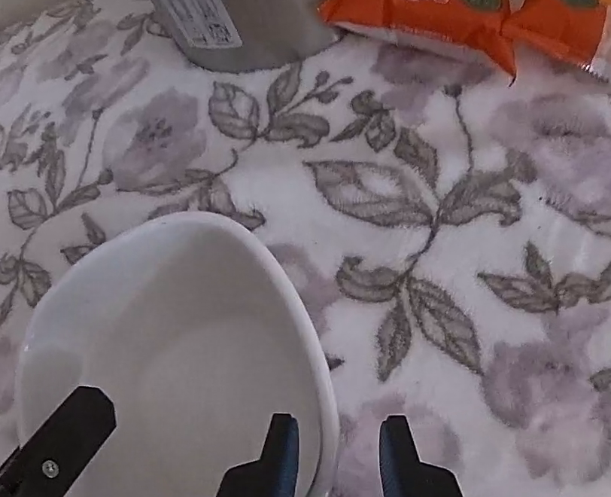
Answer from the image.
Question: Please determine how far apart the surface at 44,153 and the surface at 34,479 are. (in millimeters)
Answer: Approx. 238 mm.

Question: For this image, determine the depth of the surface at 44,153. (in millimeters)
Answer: Approx. 270 mm.

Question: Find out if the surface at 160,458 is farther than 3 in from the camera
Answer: Yes.

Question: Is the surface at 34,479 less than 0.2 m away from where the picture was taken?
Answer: Yes.

